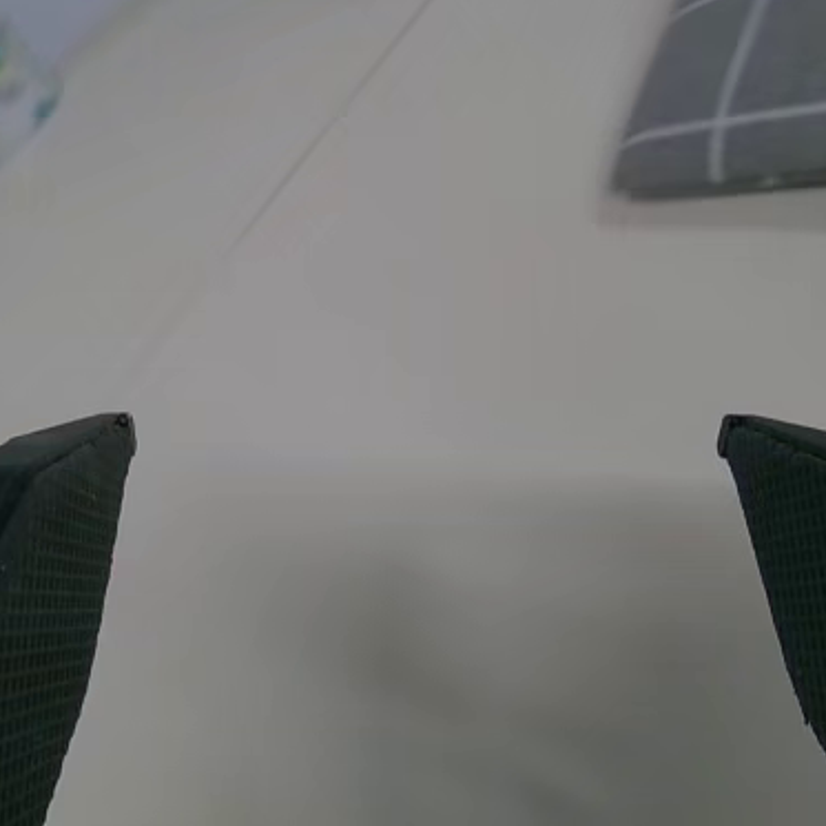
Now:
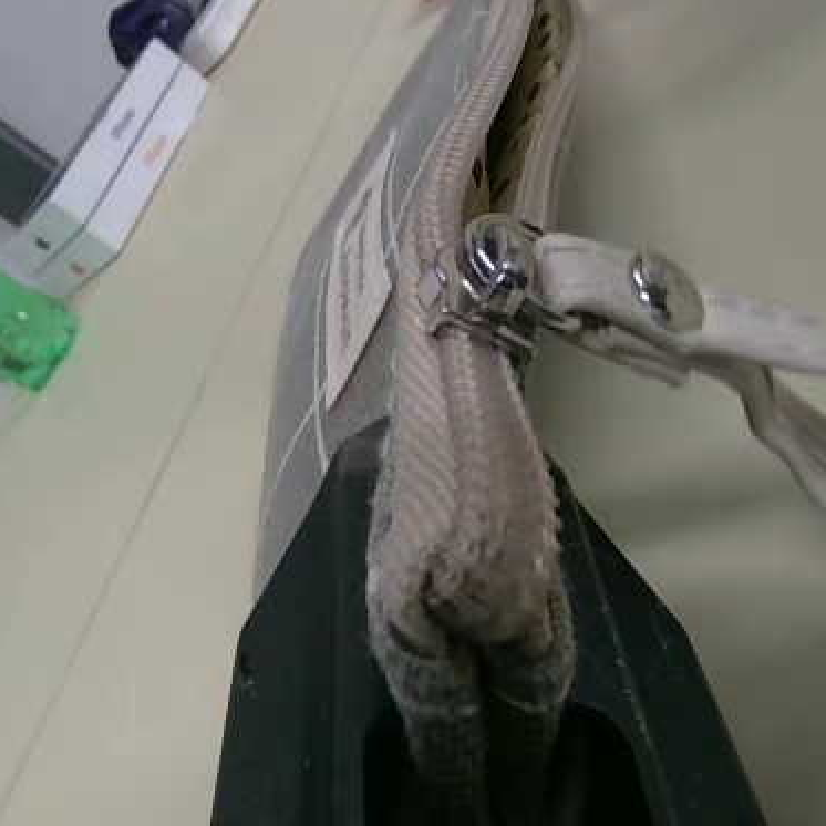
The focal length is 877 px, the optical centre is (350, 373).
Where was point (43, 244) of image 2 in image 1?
out of view
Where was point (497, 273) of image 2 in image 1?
out of view
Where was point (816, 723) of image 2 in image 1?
out of view
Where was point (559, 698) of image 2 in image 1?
out of view
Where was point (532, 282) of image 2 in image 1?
out of view
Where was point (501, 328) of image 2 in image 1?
moved
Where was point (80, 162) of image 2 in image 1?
out of view
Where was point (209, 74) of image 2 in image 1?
out of view
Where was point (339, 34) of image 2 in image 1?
out of view
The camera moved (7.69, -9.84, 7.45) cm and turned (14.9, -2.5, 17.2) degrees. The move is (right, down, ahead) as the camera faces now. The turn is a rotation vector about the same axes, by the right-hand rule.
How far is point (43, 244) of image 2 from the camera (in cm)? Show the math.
In image 1: out of view, so can't triangulate
Depth by eye ≈ 54.0 cm
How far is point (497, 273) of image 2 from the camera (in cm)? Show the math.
In image 1: out of view, so can't triangulate
Depth by eye ≈ 7.0 cm
